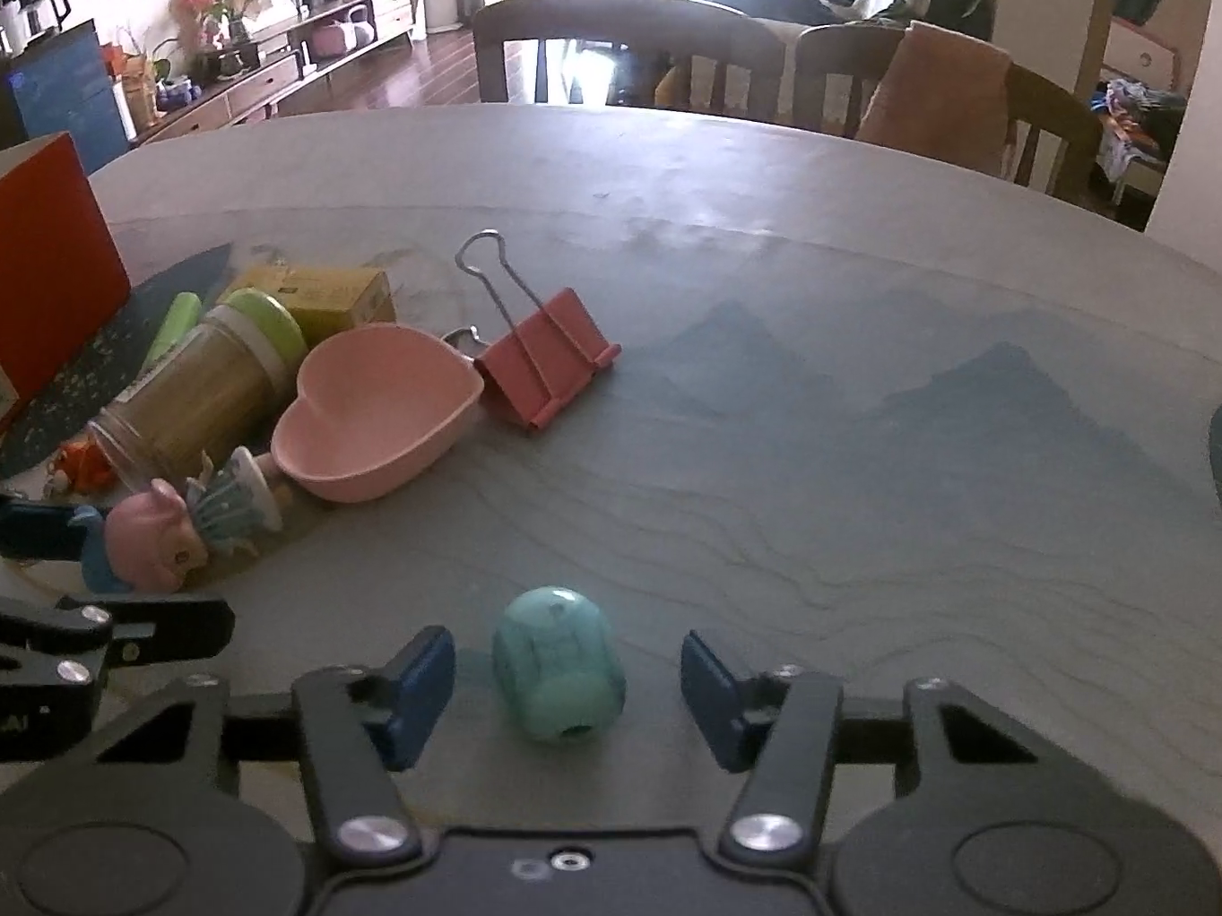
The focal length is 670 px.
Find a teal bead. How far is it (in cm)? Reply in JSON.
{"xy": [558, 675], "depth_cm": 14.4}
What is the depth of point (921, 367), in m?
0.239
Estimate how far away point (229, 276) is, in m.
0.306
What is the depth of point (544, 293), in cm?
27.5
